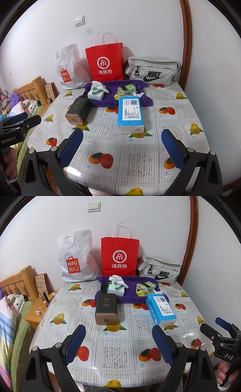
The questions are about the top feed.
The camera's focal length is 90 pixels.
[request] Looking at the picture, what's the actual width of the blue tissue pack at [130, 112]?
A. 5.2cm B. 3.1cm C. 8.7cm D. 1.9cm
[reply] C. 8.7cm
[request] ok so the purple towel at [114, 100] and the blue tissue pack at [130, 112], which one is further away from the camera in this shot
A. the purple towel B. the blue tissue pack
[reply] A. the purple towel
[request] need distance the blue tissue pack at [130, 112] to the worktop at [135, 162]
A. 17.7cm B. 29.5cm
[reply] A. 17.7cm
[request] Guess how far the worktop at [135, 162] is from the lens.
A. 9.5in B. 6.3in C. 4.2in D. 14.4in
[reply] A. 9.5in
